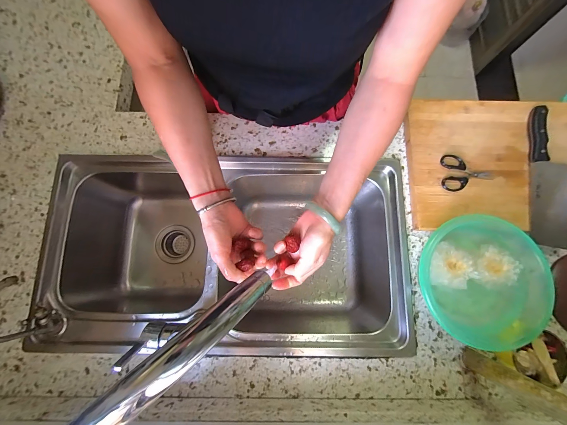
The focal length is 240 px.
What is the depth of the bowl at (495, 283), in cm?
46.0
